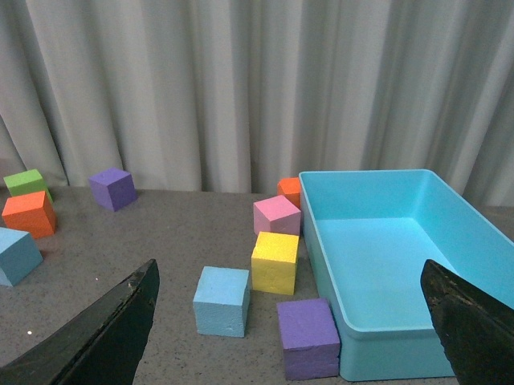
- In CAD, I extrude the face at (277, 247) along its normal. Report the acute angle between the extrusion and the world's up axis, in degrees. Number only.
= 2
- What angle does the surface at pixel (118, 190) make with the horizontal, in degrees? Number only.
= 89
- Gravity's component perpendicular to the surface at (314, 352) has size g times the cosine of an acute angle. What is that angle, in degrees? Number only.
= 89
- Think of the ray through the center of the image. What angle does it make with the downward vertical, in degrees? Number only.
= 60
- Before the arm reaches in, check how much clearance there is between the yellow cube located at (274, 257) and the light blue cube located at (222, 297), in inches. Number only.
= 0.8
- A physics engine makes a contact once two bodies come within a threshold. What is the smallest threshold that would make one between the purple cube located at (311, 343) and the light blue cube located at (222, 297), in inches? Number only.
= 1.5
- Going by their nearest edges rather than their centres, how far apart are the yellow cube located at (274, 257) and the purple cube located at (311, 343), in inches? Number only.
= 2.4
